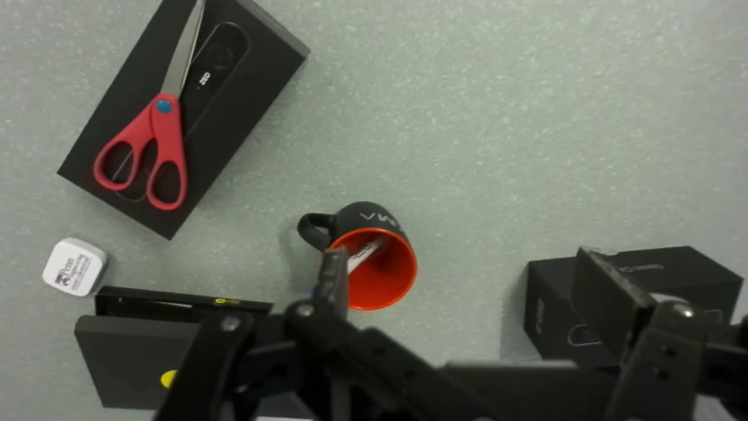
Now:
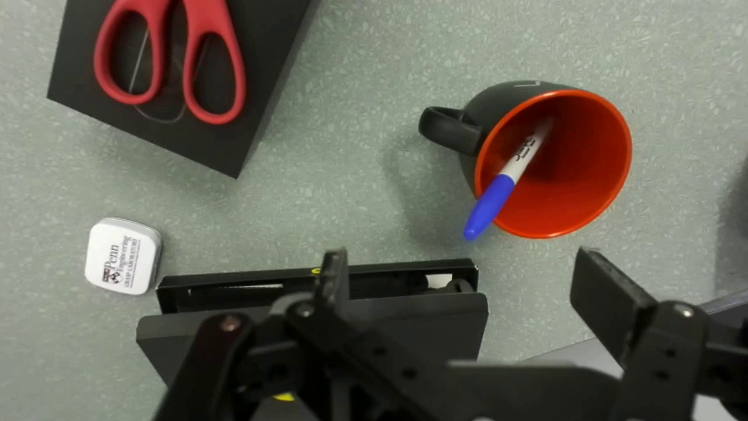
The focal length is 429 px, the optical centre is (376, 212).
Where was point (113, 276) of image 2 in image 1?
[64, 280]
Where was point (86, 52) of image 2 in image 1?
[90, 155]
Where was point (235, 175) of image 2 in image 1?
[169, 238]
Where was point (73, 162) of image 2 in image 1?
[54, 196]
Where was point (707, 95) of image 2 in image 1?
[495, 232]
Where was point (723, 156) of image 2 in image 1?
[505, 271]
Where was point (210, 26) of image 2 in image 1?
[170, 158]
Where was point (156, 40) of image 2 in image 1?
[136, 159]
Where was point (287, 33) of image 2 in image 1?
[218, 167]
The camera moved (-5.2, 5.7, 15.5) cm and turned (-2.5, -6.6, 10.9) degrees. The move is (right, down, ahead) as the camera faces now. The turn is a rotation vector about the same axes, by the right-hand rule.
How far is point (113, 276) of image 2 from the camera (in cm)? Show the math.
In image 1: (64, 280)
Lens distortion: small
With the camera's turn undone = (64, 280) rotated by (2.5, 6.6, -10.9) degrees = (151, 306)
Parallax in x = 151 − 113 = 38 px
Pixels from centre = 151 − 376 = -225 px
Depth = (focal length × move right − pixels from centre × move ahead) ÷ parallax = (429 × (-5.2) − (-225) × 15.5) ÷ 38 = (-2230.8 − (-3487.5)) ÷ 38 = 1256.7 ÷ 38 = 33.1 cm
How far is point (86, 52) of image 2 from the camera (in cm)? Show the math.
In image 1: (90, 155)
Lens distortion: small
With the camera's turn undone = (90, 155) rotated by (2.5, 6.6, -10.9) degrees = (149, 188)
Parallax in y = 188 − 52 = 136 px
Pixels from centre = 188 − 212 = -24 px
Depth = (focal length × move down − pixels from centre × move ahead) ÷ parallax = (429 × 5.7 − (-24) × 15.5) ÷ 136 = (2445.3 − (-372)) ÷ 136 = 2817.3 ÷ 136 = 20.7 cm
